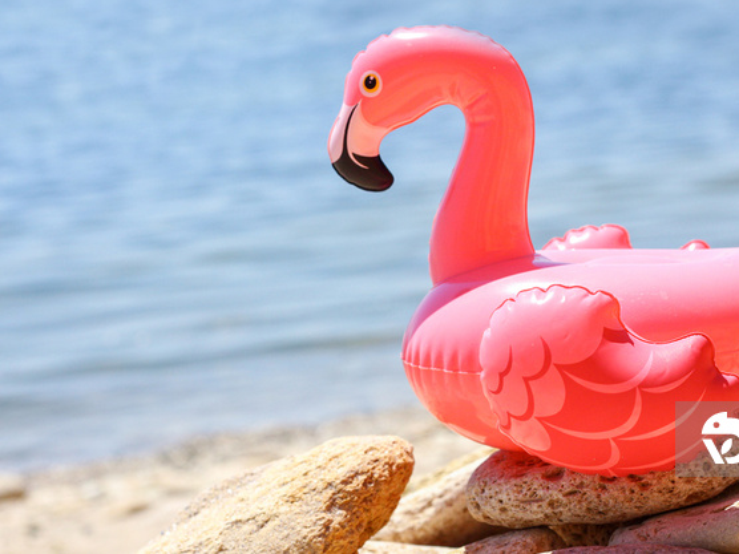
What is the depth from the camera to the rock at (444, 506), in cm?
296.3
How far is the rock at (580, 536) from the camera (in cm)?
256.6
